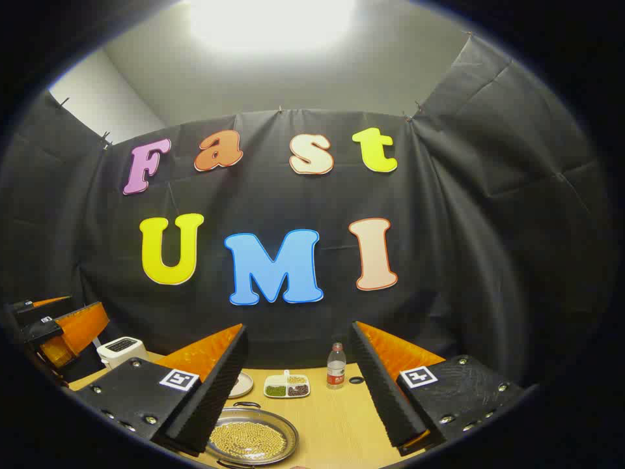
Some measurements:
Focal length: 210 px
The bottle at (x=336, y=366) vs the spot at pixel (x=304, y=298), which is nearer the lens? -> The bottle at (x=336, y=366)
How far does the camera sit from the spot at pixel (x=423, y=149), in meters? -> Approx. 0.867 meters
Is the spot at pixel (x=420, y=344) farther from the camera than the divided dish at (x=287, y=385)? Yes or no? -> Yes
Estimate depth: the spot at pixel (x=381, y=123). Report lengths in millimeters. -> Approx. 913 millimeters
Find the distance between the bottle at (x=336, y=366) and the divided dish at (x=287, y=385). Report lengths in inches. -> Approx. 7.9 inches
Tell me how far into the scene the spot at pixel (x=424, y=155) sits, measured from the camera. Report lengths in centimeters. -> Approx. 85.7 centimeters
